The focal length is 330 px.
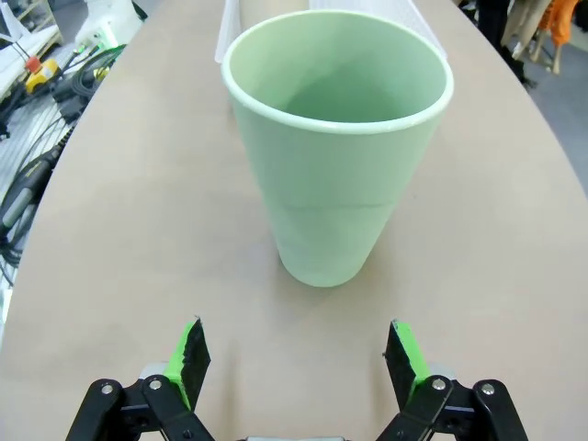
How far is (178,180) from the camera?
0.941ft

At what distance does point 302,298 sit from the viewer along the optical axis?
0.232 m

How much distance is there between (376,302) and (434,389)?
5.56 inches

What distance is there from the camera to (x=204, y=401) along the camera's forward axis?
7.78 inches

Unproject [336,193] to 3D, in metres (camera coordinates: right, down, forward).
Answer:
(0.015, -0.014, 0.121)

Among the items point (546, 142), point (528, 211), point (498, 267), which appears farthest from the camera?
point (546, 142)

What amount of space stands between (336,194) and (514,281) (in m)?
0.203

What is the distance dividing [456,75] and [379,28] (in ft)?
1.009

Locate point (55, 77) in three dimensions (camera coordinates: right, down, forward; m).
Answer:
(-0.571, -0.368, 0.587)

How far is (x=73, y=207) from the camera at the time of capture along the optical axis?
0.278 meters

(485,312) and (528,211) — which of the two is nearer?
(485,312)

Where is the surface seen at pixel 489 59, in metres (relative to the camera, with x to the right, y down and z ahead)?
(0.289, -0.256, 0.388)

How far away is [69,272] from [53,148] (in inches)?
14.59

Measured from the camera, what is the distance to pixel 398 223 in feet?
0.846

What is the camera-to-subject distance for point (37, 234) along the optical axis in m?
0.264

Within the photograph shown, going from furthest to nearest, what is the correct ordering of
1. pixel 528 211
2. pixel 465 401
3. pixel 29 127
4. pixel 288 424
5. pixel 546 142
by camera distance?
pixel 29 127, pixel 546 142, pixel 528 211, pixel 288 424, pixel 465 401

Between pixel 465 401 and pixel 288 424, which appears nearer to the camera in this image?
pixel 465 401

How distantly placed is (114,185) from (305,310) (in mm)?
216

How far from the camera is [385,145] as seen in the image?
0.099 m

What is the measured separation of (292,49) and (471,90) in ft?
1.032

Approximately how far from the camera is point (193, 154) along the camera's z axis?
0.301 metres

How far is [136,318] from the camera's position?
0.741 feet

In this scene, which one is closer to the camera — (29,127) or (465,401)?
(465,401)
